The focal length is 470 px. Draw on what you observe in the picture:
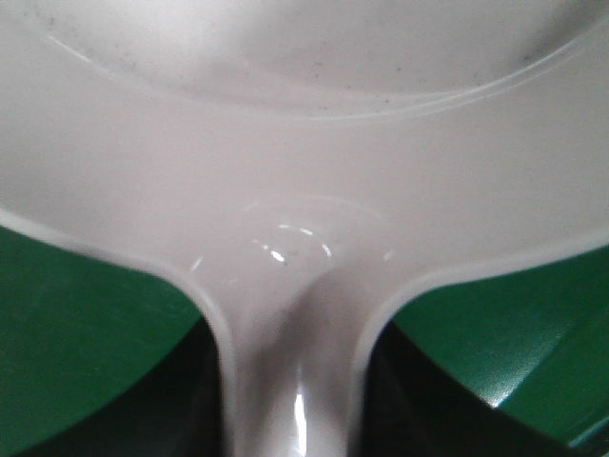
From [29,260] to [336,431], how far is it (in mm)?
138

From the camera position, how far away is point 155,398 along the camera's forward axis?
0.239 feet

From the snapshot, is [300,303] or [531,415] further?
[531,415]

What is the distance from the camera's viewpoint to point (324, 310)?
0.332 feet

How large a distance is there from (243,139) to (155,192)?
0.027 meters

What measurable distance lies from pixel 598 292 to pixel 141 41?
0.171m

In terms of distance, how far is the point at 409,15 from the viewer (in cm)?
11.1

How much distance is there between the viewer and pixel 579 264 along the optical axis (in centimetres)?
16.4

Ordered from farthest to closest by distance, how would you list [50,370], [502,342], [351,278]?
1. [50,370]
2. [502,342]
3. [351,278]

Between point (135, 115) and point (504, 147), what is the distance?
0.091 metres

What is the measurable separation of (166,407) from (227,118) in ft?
0.253

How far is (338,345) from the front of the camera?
3.87 inches

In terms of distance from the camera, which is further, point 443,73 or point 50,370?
point 50,370

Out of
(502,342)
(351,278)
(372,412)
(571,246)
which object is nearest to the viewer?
(372,412)

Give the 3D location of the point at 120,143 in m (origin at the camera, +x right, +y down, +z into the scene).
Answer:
(-0.041, -0.015, 0.113)

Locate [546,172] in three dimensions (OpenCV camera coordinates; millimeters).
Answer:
(59, -8, 109)

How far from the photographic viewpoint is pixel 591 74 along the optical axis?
0.111 metres

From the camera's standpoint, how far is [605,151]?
0.104 metres

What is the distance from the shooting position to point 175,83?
0.121 m

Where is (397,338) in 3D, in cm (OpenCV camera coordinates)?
(2.1, 2.6, 9.3)

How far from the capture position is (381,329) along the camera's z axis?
0.096 meters

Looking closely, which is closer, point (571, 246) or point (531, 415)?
point (571, 246)

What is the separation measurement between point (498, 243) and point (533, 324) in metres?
0.067
